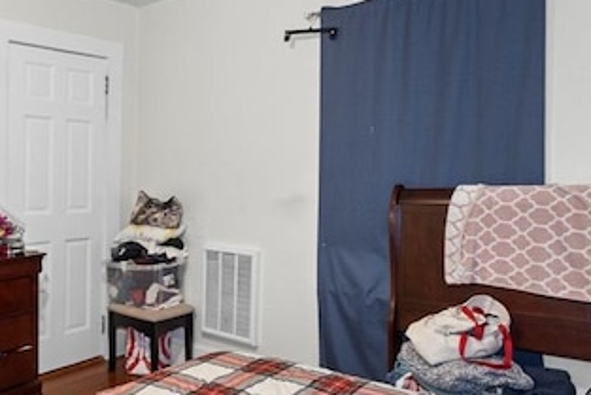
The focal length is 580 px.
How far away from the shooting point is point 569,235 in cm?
231

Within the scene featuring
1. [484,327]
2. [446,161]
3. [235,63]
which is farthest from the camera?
[235,63]

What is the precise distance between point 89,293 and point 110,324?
33 centimetres

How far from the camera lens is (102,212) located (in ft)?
12.6

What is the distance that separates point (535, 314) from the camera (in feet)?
7.89

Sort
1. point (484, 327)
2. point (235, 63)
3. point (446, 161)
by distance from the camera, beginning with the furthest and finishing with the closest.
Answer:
point (235, 63) > point (446, 161) > point (484, 327)

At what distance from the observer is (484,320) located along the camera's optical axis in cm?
232

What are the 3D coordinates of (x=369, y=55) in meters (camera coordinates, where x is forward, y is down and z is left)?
(2.96, -0.71, -0.35)

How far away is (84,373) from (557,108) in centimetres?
302

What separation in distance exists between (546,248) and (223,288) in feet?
6.20

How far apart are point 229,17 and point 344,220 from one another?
1477 mm

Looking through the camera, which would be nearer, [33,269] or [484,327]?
[484,327]

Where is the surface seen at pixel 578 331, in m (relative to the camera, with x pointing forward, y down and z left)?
(2.33, 0.48, -1.01)

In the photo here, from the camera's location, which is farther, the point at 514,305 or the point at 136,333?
the point at 136,333

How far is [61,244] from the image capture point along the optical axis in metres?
3.58

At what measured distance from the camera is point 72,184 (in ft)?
11.9

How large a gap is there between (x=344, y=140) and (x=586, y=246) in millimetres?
1201

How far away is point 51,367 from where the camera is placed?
356 centimetres

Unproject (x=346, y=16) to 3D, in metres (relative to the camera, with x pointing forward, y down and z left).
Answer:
(3.04, -0.95, -0.25)

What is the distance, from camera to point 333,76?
10.2 feet

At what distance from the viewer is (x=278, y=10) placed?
3.33 metres

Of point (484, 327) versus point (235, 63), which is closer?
point (484, 327)

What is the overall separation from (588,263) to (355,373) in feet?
4.09
